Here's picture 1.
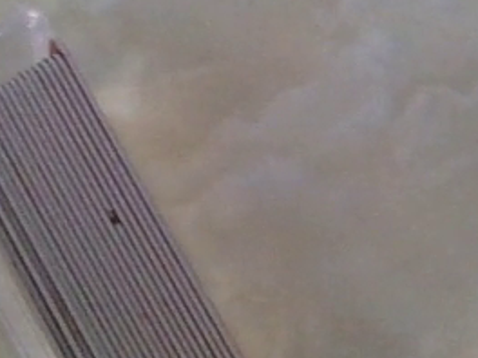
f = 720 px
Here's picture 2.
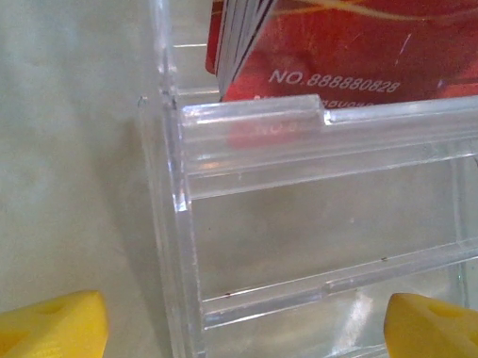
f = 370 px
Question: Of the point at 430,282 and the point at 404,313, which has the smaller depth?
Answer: the point at 404,313

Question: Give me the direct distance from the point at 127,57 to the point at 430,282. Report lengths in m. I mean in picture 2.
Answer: 0.128 m

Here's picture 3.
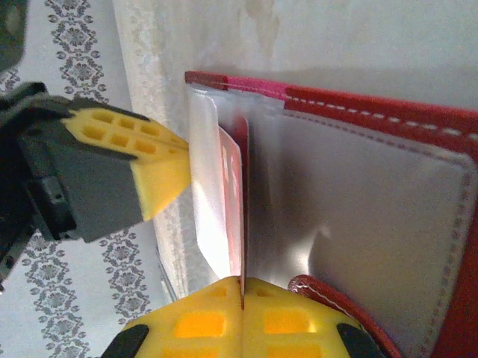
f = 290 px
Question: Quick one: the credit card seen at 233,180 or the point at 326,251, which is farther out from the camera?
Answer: the credit card seen at 233,180

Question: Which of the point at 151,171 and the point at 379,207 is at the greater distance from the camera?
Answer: the point at 151,171

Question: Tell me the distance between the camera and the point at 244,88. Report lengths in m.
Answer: 0.102 m

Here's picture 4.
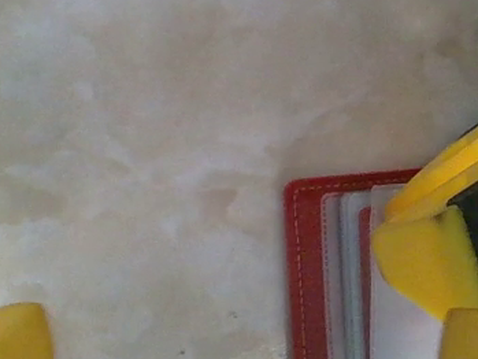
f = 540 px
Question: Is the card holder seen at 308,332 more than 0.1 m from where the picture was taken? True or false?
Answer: true

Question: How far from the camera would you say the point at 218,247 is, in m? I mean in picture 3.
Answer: 0.137 m

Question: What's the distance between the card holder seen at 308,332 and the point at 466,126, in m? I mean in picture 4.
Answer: 0.092 m

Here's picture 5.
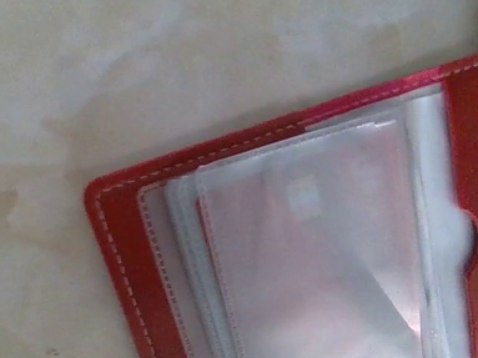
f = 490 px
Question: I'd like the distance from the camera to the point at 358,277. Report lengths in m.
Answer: 0.133 m

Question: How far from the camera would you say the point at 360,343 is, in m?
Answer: 0.137 m

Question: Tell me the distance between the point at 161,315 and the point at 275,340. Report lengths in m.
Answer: 0.031 m

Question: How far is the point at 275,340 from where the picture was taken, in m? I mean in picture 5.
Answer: 0.130 m

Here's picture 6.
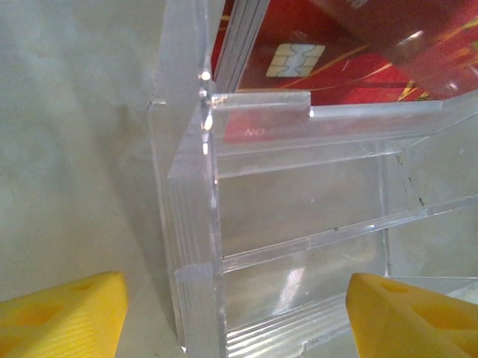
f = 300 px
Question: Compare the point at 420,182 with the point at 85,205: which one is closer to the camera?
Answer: the point at 85,205

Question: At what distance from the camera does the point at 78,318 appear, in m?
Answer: 0.067 m

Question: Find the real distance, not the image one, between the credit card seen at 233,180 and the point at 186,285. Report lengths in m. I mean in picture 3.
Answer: 0.261 m

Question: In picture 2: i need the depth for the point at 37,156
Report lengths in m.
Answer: 0.099 m

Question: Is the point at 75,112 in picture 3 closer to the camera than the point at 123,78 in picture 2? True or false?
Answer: false

